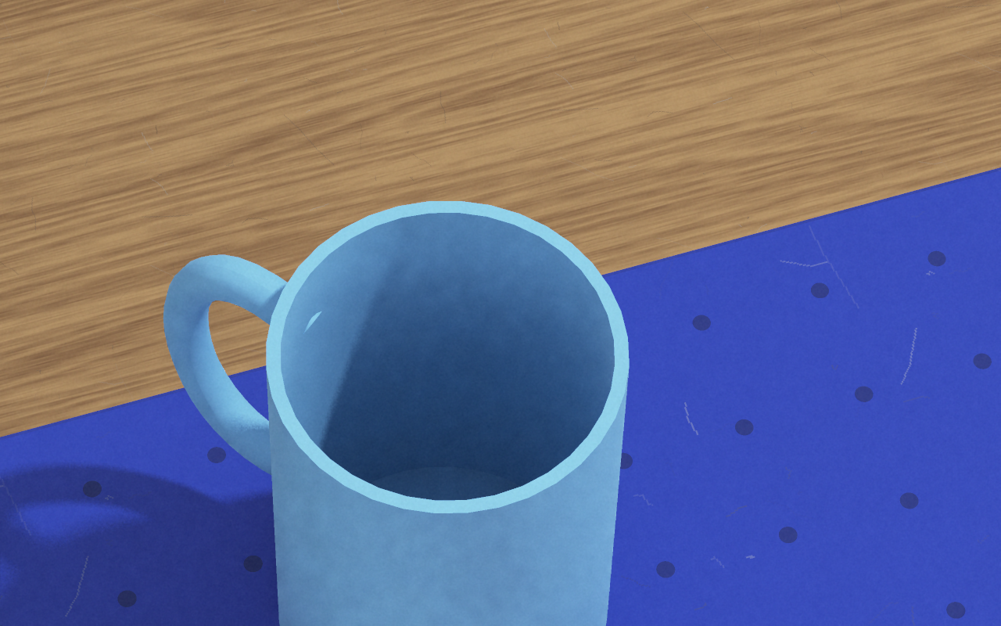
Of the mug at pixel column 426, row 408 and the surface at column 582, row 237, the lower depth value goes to the mug at pixel column 426, row 408.
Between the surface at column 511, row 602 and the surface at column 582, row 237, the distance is 4 ft.
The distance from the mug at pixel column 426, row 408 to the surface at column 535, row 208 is 4 ft.
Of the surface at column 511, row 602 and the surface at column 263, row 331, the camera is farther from the surface at column 263, row 331.
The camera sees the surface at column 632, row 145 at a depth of 7 ft.
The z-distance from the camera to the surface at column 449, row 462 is 3 ft.
